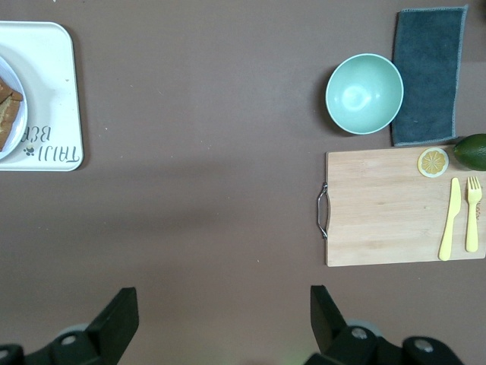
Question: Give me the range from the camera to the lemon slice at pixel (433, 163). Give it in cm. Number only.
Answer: 55.7

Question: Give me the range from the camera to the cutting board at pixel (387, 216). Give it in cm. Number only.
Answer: 58.0

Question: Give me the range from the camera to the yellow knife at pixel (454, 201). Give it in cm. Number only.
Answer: 57.3

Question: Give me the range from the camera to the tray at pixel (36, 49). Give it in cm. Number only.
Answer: 52.9

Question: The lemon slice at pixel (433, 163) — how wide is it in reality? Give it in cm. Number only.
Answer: 5.8

